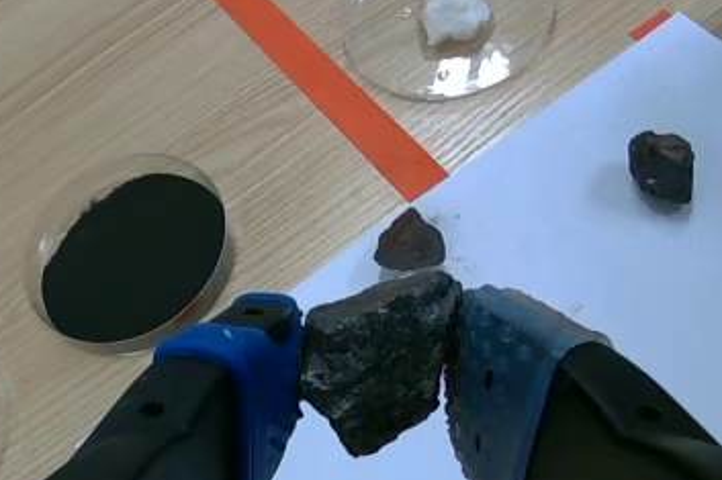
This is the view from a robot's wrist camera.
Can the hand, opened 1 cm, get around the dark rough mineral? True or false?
False
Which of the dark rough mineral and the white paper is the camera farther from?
The white paper
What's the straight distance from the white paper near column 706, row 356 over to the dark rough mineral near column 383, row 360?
Approx. 17.7 cm
